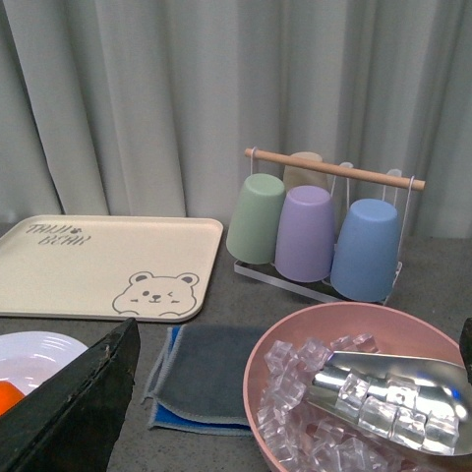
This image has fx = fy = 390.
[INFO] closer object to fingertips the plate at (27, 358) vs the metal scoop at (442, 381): the metal scoop
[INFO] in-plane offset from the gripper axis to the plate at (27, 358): 26.7 cm to the left; 25.8 cm down
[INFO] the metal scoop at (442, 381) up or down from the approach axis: down
